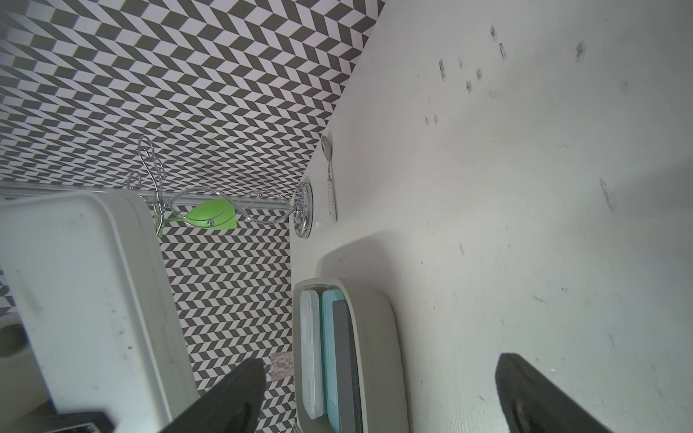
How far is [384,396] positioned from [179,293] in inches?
35.62

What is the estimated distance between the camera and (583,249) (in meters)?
0.131

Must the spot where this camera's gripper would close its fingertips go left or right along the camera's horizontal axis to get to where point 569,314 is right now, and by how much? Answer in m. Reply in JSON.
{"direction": "right", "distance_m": 0.113}

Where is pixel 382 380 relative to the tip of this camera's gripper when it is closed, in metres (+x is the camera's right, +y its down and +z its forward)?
(0.018, 0.091, 0.141)

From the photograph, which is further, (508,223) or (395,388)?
(395,388)

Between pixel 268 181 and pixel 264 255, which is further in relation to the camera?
pixel 264 255

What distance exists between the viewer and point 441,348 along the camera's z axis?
21.6 cm

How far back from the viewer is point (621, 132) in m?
0.120

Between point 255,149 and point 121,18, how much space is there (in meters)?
0.311

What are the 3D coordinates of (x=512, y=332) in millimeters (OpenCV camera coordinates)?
(103, 68, 163)

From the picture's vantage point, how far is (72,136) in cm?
50.8

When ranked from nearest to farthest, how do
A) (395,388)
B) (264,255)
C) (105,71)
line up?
(395,388), (105,71), (264,255)

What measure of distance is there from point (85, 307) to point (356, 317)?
0.630 ft

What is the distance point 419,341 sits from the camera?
0.781 ft

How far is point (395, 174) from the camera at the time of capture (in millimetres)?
281

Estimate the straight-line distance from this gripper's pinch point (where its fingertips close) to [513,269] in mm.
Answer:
123

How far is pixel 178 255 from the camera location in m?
0.858

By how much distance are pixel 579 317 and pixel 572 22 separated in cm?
15.5

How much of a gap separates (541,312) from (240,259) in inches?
37.29

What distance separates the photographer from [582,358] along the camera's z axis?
130mm

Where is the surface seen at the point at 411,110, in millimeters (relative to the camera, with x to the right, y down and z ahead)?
(57, -113, 259)

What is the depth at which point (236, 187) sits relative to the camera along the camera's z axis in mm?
811

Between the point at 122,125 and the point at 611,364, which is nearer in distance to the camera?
the point at 611,364

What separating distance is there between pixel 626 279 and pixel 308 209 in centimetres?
51.2

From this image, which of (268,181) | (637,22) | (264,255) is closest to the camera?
(637,22)

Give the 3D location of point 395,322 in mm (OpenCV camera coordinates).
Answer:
(41, 103, 270)

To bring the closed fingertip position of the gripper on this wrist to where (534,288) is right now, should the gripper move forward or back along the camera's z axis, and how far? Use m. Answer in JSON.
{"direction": "forward", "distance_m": 0.058}
